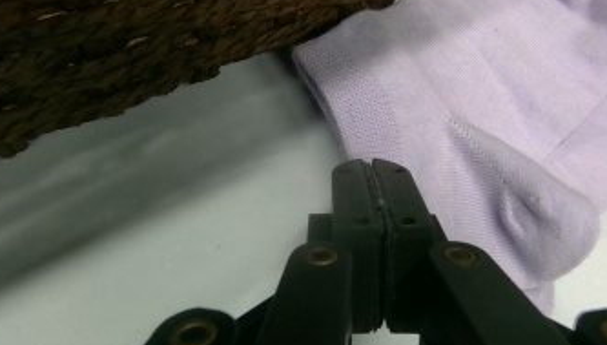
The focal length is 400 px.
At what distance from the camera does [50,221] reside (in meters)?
0.10

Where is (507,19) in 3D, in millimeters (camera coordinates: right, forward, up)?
(81, 149, 61)

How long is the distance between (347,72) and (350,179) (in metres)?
0.04

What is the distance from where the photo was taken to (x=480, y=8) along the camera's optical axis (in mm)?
147

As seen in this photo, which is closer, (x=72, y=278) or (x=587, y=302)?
(x=72, y=278)

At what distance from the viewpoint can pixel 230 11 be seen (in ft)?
0.34

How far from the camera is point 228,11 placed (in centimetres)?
10.2

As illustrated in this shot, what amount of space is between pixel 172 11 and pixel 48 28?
2.5 centimetres

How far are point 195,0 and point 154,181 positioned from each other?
4.9cm

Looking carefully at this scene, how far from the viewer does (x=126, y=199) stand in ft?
0.36

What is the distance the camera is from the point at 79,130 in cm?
11.1

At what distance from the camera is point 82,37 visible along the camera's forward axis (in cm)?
8.5

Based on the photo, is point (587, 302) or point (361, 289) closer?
point (361, 289)

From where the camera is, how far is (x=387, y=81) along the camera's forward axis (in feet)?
0.36

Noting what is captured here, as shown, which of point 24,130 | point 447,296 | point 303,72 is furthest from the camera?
point 303,72

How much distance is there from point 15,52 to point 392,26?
0.10 metres

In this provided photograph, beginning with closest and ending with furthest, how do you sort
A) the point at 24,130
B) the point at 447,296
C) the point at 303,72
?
1. the point at 447,296
2. the point at 24,130
3. the point at 303,72

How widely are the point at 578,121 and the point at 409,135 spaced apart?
0.08 meters

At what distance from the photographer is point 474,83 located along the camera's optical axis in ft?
0.42

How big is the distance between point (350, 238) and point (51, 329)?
7.5 centimetres

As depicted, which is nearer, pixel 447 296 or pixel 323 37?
pixel 447 296

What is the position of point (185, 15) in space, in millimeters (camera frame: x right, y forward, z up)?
(-28, 95, 38)

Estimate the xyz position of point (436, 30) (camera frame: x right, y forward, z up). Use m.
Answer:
(0.047, 0.135, 0.050)
